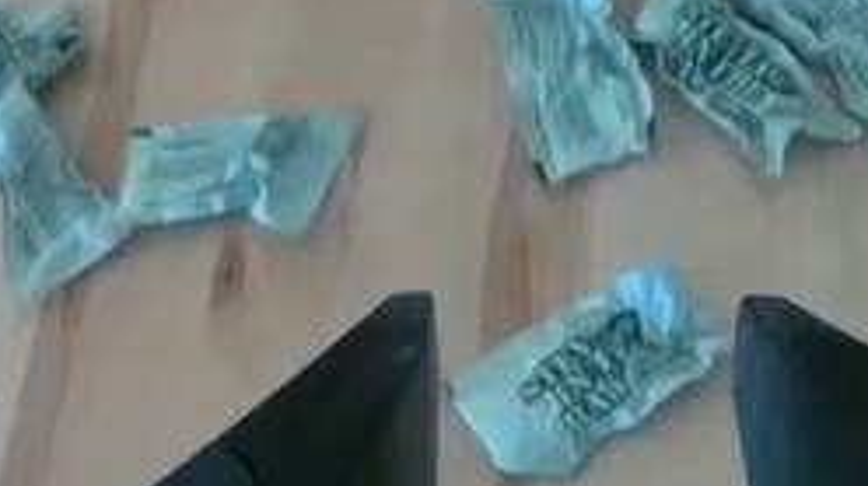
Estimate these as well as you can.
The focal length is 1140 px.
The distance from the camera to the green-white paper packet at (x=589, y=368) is 22.5 centimeters.
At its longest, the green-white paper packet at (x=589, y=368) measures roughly 5.1 centimeters.
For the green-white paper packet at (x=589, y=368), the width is 2.7 centimeters.
